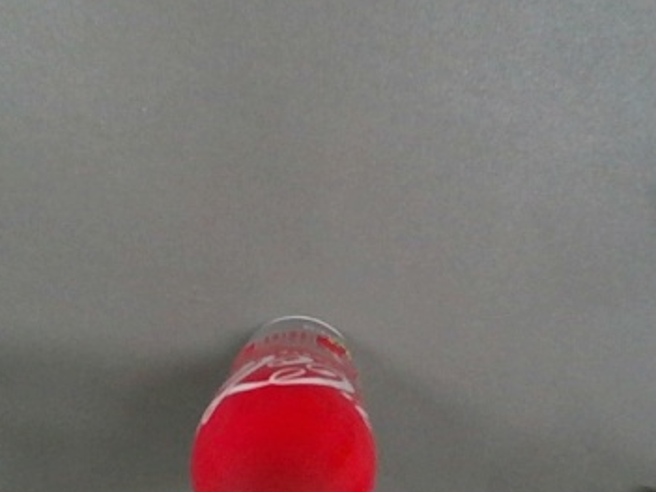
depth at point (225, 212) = 305 millimeters
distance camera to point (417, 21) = 306 millimeters
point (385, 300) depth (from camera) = 310 millimeters
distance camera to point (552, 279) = 313 millimeters
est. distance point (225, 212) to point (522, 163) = 127 millimeters
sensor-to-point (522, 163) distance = 310 millimeters
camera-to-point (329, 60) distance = 305 millimeters
